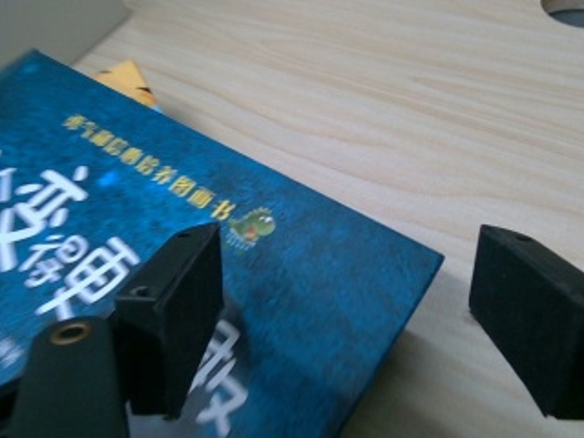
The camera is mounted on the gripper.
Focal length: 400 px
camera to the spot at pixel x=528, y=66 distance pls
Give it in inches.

7.6 inches

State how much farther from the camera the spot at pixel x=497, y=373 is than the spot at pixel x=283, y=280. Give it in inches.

1.0 inches

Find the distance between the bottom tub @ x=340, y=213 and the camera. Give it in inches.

Bottom tub not visible

